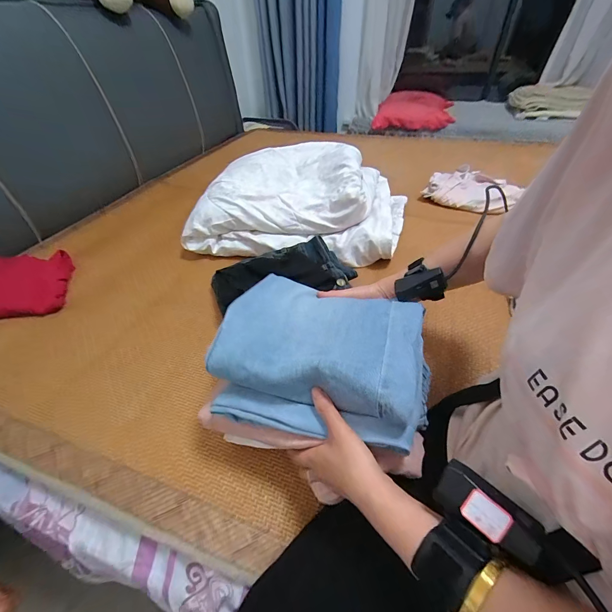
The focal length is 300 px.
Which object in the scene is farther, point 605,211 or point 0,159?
point 0,159

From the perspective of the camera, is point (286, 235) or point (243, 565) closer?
point (243, 565)

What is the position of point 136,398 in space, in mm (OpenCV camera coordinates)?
(-274, 150, 495)

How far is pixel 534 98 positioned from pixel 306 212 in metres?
2.070

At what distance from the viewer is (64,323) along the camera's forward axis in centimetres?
61.1

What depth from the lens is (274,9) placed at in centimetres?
166.4

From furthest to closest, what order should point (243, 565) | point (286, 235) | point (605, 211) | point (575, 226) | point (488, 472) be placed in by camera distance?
1. point (286, 235)
2. point (243, 565)
3. point (488, 472)
4. point (575, 226)
5. point (605, 211)

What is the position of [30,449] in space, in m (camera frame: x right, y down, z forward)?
(-0.392, 0.203, 0.433)

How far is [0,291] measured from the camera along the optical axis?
25.32 inches

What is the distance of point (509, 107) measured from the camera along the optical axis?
75.58 inches

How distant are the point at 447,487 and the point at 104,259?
88.0 centimetres

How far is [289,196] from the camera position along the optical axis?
77.3 cm

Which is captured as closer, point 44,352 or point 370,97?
point 44,352

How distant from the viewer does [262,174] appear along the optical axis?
833 millimetres

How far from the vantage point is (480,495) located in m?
0.228

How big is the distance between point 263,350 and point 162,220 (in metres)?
0.751

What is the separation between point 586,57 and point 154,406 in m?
2.683

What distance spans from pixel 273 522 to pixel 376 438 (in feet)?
0.619

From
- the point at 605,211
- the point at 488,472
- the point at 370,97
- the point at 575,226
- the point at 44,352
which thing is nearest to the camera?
the point at 605,211

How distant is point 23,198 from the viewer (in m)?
1.199

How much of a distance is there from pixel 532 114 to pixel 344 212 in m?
1.913

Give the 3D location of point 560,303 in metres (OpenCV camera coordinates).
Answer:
(0.173, -0.002, 0.208)

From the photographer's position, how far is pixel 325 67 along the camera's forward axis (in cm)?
183.9
